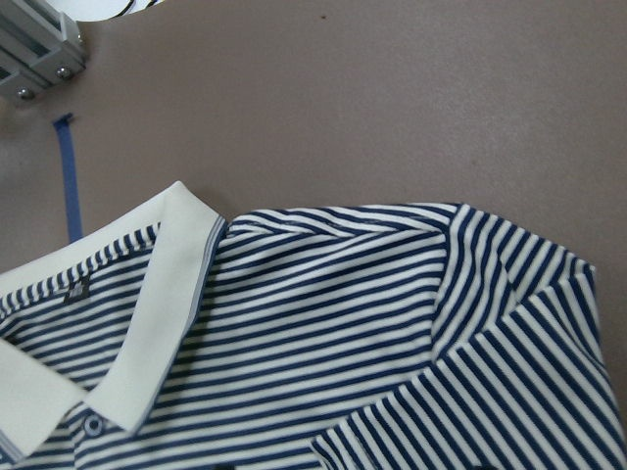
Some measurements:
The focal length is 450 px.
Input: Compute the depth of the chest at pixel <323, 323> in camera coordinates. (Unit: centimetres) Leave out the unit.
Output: 21.0
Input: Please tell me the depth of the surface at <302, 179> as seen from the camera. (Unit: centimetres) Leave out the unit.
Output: 24.0
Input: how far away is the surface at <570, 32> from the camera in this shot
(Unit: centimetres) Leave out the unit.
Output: 21.8
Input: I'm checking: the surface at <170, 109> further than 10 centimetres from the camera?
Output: Yes.
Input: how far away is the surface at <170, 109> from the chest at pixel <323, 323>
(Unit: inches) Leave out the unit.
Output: 6.6
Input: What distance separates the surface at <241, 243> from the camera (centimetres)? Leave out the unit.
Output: 22.4
